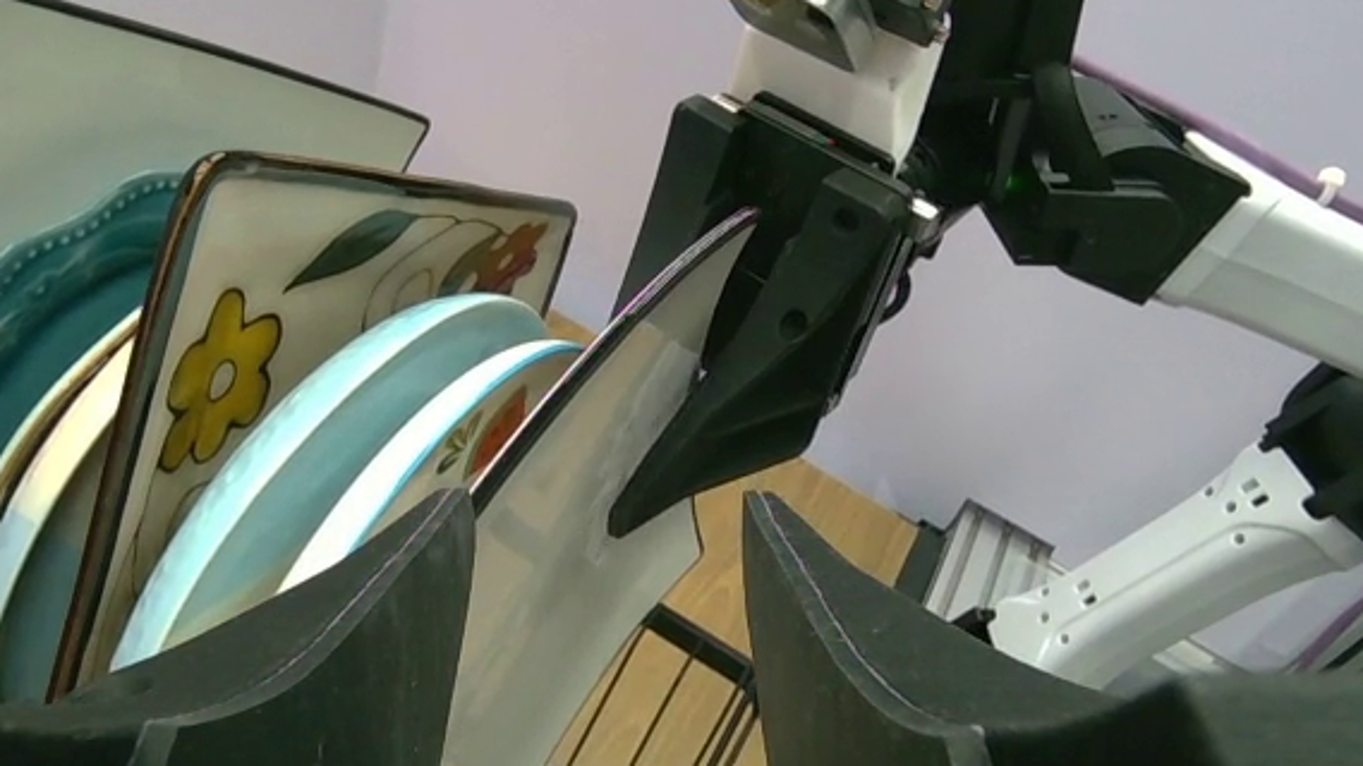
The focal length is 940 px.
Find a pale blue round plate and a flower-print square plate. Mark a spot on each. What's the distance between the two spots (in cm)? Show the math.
Pale blue round plate: pixel (257, 513), depth ≈ 21.8 cm
Flower-print square plate: pixel (288, 254), depth ≈ 23.4 cm
Offset in the image plane ≈ 6.3 cm
Depth offset = 23.4 − 21.8 = 1.6 cm
Straight-line distance = √(offset in the image plane² + depth offset²) = √(6.3² + 1.6²) = 6.5 cm
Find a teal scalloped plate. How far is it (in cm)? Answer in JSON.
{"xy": [65, 286], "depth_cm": 26.1}
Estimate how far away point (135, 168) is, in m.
0.28
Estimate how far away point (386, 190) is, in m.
0.25
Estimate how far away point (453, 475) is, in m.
0.26
